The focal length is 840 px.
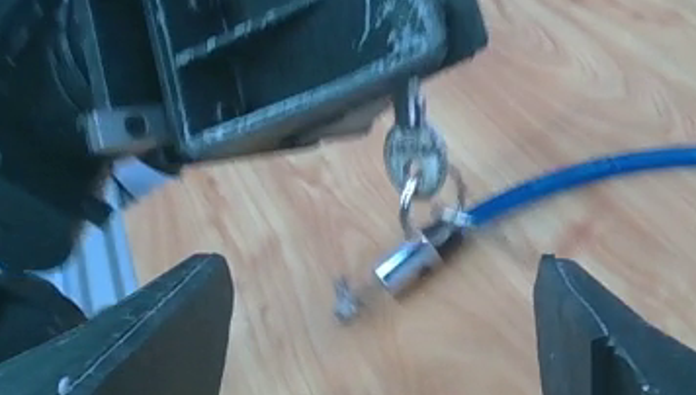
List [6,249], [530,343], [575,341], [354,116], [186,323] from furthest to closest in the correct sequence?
[530,343] → [6,249] → [354,116] → [186,323] → [575,341]

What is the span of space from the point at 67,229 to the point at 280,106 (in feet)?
0.553

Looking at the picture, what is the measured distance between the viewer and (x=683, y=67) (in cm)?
56.2

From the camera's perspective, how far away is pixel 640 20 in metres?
0.617

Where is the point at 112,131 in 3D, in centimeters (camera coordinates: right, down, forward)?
(-5.8, -1.6, 21.3)

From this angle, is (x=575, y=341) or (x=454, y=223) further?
(x=454, y=223)

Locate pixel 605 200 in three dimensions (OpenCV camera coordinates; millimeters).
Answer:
(162, 2, 518)

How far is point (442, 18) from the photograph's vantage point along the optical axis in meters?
0.163

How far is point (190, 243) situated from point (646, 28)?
0.392 meters

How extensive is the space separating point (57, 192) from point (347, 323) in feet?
0.866

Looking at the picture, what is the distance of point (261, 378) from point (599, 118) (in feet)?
0.940

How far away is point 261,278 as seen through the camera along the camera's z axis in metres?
0.618

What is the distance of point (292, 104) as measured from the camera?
0.192 m

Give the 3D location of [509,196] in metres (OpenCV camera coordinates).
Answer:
(0.106, -0.001, 0.541)

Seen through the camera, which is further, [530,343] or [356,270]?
[356,270]

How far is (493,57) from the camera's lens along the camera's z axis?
0.667 metres

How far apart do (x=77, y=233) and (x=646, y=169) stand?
0.347m

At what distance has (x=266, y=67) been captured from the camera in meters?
0.208

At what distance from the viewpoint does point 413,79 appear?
175 mm

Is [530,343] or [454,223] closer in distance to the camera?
[530,343]

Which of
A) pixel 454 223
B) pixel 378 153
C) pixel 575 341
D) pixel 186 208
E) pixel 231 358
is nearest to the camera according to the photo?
pixel 575 341

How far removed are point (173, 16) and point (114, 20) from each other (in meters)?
0.020

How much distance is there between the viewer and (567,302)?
0.114m
